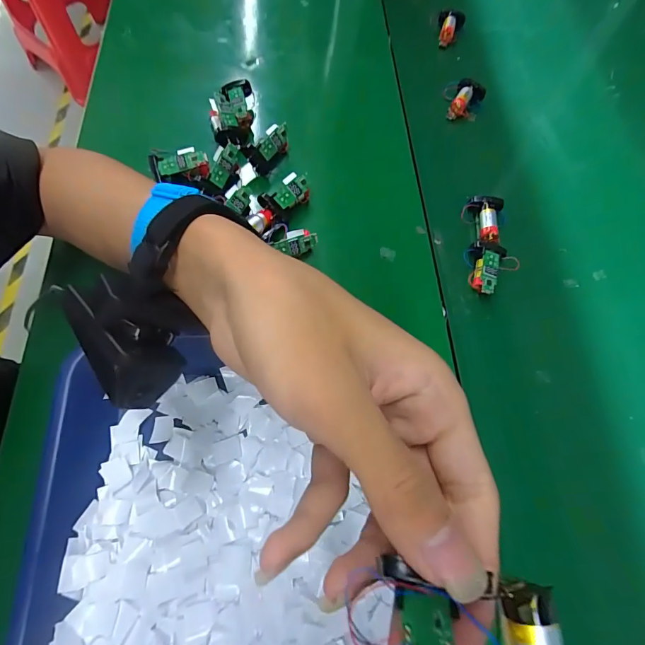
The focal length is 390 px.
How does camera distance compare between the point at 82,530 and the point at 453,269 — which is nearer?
the point at 82,530

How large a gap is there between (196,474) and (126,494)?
4.5 cm

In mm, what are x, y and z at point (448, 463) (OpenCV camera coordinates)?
(44, 49, 137)

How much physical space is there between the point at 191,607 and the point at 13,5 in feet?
6.053

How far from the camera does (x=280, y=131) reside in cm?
37.7

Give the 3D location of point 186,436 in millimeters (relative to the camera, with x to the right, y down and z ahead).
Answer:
(-98, 82, 284)

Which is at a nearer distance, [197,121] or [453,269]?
[453,269]

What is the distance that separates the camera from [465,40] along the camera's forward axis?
50.5 cm

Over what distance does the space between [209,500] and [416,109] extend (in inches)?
17.90

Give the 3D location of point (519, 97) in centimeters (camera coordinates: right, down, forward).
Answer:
(23.7, -27.1, 47.6)

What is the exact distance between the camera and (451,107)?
44.7 cm

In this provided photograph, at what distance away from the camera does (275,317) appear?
127 millimetres

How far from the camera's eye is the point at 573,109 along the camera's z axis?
473 millimetres

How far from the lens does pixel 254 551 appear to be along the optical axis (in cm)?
24.7

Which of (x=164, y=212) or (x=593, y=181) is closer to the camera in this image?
(x=164, y=212)

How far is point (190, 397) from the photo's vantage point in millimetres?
297

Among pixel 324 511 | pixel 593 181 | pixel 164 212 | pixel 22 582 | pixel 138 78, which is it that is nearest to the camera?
pixel 324 511

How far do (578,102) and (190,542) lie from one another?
609 millimetres

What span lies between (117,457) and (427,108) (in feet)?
1.530

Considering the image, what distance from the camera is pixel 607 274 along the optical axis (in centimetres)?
37.3

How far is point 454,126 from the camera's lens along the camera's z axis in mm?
448

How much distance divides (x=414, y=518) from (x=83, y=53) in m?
1.681

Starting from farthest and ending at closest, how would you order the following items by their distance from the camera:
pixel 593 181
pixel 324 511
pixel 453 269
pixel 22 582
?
pixel 593 181
pixel 453 269
pixel 22 582
pixel 324 511
